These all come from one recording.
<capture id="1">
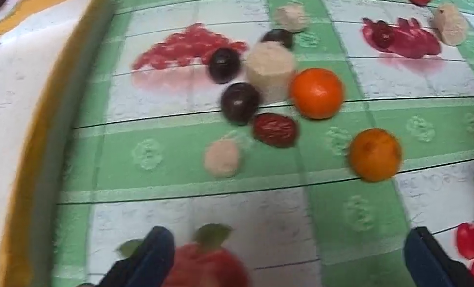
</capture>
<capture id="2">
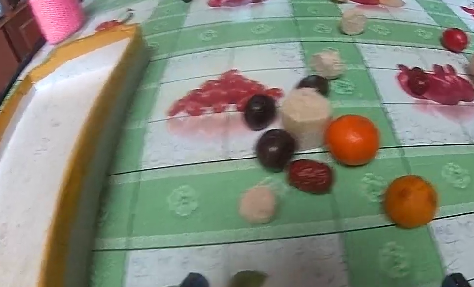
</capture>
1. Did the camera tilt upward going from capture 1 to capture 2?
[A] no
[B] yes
[B] yes
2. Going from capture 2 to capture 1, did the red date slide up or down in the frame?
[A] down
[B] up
[B] up
